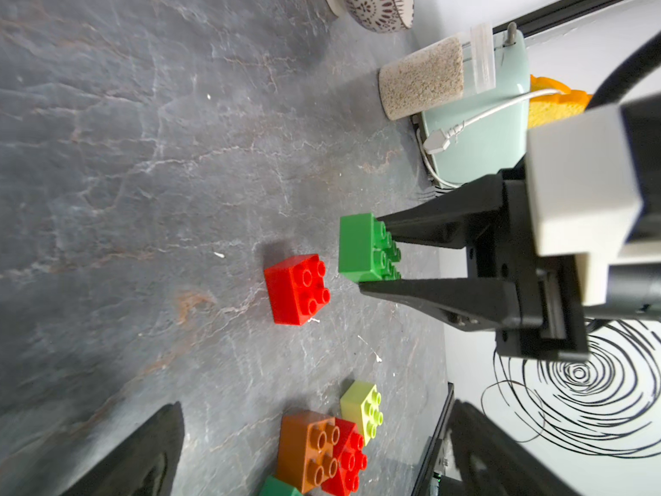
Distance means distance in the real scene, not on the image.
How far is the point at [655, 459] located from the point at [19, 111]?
0.897m
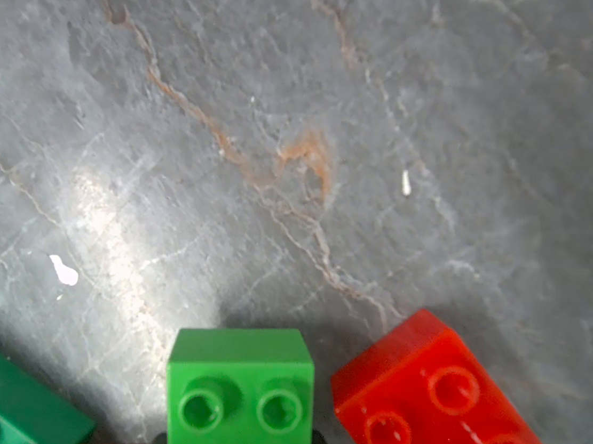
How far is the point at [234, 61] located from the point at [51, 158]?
0.064m
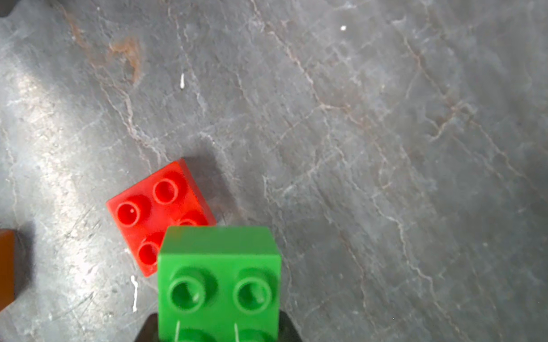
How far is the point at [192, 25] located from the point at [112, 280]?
0.112m
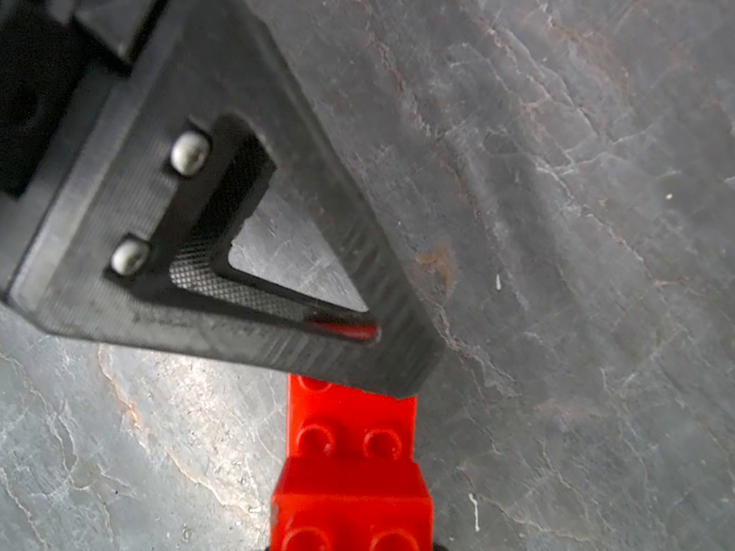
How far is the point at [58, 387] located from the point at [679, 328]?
0.268m
